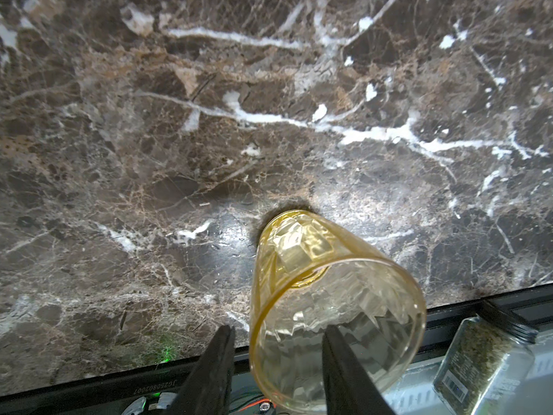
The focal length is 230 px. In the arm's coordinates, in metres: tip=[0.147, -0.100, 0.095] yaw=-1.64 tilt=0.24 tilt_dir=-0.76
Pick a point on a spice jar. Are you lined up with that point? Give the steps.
Spice jar: at (479, 362)
Going straight down, the gripper lands at: (256, 242)
Offset right in the picture ≈ 0.202 m
Offset up in the picture ≈ -0.115 m
Picture right, in the arm's axes = (cos(yaw), sin(yaw)) = (cos(-1.64), sin(-1.64)) = (-0.069, -0.998)
Picture up, in the arm's axes = (-sin(yaw), cos(yaw)) = (0.998, -0.069)
Move = offset right × picture right + offset up × picture up = 0.202 × (-0.069, -0.998) + (-0.115) × (0.998, -0.069) = (-0.129, -0.194) m
New position = tip + move = (0.147, -0.100) + (-0.129, -0.194) = (0.018, -0.294) m
Length of the move = √((-0.129)² + (-0.194)²) = 0.233 m
Lined up (within 0.02 m)? 0.233 ≥ 0.02, so no
